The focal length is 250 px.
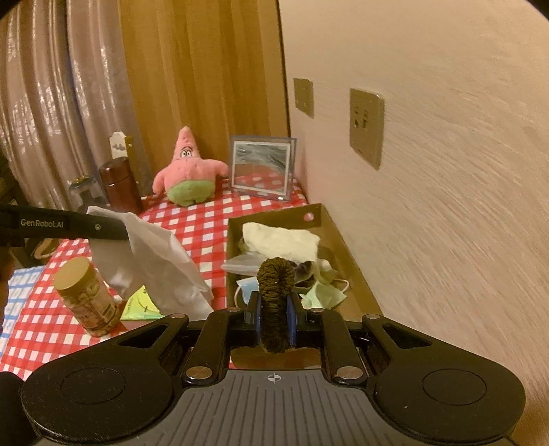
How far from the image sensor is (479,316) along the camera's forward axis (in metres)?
0.136

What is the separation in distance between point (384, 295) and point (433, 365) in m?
0.282

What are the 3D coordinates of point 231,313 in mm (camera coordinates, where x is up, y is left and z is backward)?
(-27, 15, -90)

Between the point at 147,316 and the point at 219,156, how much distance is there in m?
0.631

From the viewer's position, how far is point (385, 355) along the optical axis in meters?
0.063

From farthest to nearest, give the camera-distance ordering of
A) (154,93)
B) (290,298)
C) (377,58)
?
(154,93) → (377,58) → (290,298)

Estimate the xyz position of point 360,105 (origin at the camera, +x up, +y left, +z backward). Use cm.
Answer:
(16.0, -10.5, -27.0)

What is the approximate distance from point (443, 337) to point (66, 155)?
7.205 ft

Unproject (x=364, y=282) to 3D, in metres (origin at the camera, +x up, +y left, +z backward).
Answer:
(-0.070, -0.139, -0.371)

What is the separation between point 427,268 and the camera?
209 mm

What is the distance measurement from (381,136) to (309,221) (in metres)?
0.347

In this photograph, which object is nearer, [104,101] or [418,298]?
[418,298]

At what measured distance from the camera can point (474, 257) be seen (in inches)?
5.60

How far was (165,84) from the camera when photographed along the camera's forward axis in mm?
652

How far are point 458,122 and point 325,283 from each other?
33.7 centimetres

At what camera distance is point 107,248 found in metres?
0.183

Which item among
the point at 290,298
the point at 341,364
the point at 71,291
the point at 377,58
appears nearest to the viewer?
the point at 341,364

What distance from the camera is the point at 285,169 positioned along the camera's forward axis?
669 millimetres

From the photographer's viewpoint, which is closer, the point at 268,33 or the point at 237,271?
the point at 237,271

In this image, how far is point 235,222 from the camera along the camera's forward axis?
559 millimetres

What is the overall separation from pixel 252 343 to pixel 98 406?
2.31 inches

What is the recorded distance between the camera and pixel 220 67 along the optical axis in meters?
0.651

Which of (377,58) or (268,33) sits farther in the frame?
(268,33)
